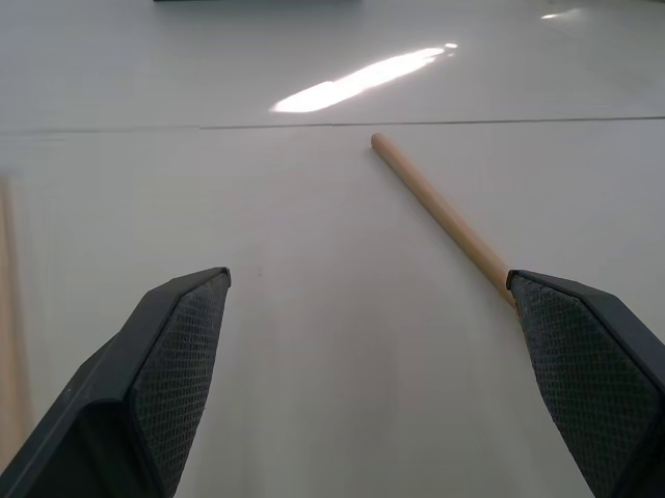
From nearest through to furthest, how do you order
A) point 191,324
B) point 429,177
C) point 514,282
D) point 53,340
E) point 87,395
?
1. point 87,395
2. point 191,324
3. point 514,282
4. point 53,340
5. point 429,177

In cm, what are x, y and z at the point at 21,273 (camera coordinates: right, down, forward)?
(-11.9, 0.8, 15.6)

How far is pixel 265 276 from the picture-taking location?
15.1 cm

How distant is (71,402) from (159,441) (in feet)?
0.048

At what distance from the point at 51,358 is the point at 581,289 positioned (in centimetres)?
15.1

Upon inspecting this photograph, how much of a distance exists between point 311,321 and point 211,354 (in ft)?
0.172

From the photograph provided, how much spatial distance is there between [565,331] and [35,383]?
146 mm

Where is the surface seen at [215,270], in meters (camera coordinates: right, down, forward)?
(-0.028, 0.005, 0.099)

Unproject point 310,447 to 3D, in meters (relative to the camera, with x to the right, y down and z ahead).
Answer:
(-0.006, 0.052, 0.109)

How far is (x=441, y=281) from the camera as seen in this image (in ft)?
0.491

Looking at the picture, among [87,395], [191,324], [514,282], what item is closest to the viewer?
[87,395]

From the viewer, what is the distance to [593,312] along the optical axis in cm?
7.2

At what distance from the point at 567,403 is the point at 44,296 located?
0.546ft

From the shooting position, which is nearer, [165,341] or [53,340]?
[165,341]

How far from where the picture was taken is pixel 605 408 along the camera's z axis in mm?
66

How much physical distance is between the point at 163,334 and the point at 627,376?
72 millimetres

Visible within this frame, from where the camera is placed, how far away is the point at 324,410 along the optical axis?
0.116 metres

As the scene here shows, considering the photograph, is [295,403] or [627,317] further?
[295,403]

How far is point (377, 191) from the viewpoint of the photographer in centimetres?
18.7

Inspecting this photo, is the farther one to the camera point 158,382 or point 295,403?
point 295,403

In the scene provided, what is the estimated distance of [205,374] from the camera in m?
0.084

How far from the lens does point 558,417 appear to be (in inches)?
3.15

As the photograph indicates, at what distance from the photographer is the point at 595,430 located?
0.226ft
